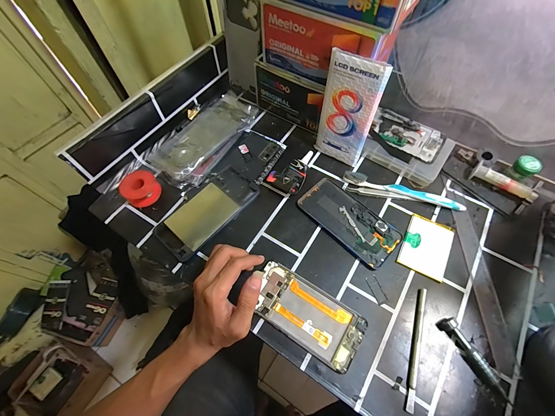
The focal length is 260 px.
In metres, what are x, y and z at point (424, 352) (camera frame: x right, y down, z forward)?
(0.178, 0.175, 0.319)

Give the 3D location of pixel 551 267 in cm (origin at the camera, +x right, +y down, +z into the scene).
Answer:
(38.2, 8.3, 36.8)

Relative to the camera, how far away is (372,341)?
32.6 cm

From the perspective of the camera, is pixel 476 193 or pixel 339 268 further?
pixel 476 193

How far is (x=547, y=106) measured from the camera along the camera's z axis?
35.0cm

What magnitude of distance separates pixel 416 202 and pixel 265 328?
0.298 m

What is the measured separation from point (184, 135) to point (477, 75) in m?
0.449

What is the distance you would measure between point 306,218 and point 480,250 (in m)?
0.252

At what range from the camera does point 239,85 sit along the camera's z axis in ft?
1.799

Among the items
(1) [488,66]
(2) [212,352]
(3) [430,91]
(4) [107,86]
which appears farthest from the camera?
(4) [107,86]

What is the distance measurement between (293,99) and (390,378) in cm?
42.7

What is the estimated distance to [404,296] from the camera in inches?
13.80

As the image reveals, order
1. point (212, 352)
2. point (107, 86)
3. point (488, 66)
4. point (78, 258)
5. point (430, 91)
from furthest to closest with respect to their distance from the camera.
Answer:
1. point (78, 258)
2. point (107, 86)
3. point (430, 91)
4. point (488, 66)
5. point (212, 352)

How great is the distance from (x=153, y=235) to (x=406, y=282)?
1.209ft

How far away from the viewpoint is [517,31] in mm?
319

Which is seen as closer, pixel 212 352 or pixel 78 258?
pixel 212 352

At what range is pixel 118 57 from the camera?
2.199ft

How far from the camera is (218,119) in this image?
47.1cm

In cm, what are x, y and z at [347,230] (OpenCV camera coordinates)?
(10.4, 3.3, 39.4)

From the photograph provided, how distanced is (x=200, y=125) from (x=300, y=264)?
0.952ft

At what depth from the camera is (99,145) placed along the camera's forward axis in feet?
1.271

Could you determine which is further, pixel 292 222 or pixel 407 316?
pixel 292 222

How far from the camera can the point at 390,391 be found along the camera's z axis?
0.303 metres
